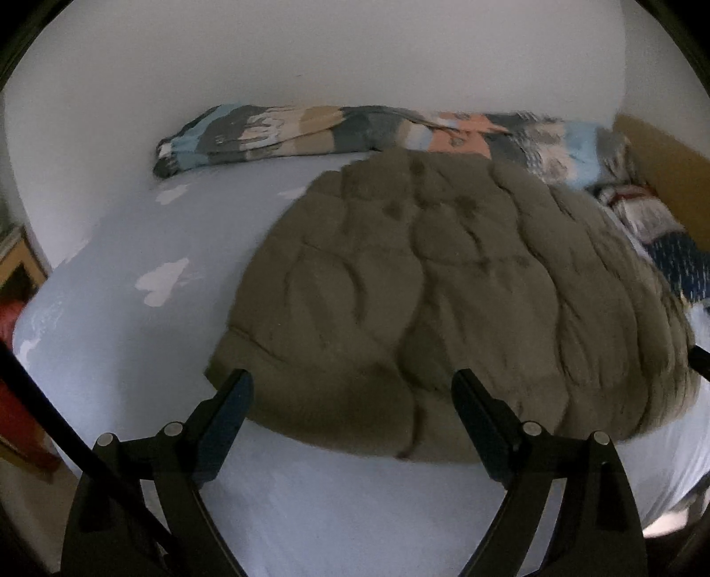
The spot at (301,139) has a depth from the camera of 66.1 cm.
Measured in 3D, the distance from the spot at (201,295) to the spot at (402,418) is 27.6 cm.
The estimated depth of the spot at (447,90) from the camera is 86.0 cm.
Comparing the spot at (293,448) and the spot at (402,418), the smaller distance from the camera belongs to the spot at (402,418).
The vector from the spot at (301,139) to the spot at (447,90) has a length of 72.0 cm.
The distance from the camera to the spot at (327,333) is 15.9 cm.
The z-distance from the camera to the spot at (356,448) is 13.8 cm.
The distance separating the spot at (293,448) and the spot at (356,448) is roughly 7.0 cm.
